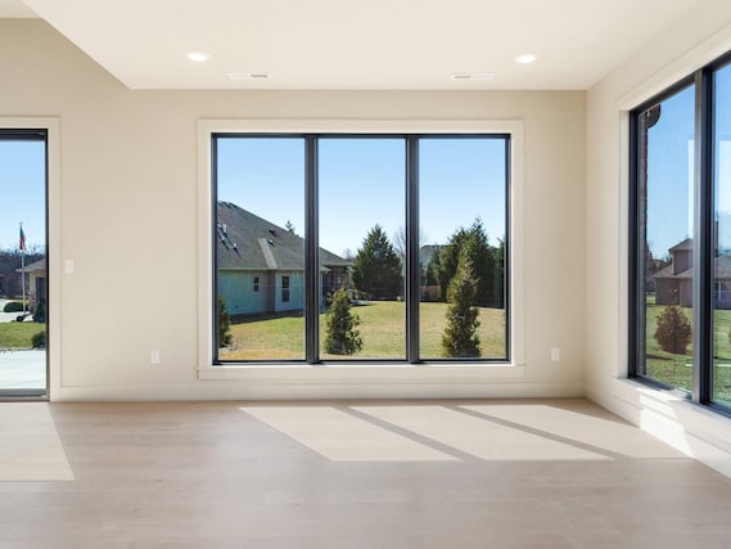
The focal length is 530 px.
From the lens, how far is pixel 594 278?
4525 millimetres

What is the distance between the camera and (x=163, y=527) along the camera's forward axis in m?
2.38

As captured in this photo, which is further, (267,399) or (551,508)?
(267,399)

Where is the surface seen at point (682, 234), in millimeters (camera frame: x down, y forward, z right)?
(-267, 3500, 2124)

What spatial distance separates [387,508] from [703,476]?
1832mm

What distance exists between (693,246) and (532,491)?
1.87 meters

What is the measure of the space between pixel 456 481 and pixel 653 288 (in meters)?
2.18

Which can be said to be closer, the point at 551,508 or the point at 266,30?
the point at 551,508

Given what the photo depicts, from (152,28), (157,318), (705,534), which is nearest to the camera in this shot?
(705,534)

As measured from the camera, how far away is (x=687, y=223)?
3440mm

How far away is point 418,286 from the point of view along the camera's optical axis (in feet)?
15.7

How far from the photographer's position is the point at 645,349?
13.1ft

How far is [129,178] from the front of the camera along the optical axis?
460 cm

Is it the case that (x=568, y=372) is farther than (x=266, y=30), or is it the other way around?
(x=568, y=372)

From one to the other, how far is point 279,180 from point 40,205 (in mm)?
2118

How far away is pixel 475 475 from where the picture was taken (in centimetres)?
294

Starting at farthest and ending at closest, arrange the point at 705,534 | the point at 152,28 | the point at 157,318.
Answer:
the point at 157,318 > the point at 152,28 > the point at 705,534

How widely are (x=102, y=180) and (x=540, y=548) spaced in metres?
4.32

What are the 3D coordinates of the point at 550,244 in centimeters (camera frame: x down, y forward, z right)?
(-26, 468, 165)

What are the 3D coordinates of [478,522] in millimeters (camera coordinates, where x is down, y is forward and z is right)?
(1131, 2397, 516)

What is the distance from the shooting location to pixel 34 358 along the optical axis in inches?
187

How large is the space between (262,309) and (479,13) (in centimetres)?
298

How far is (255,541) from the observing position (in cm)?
224
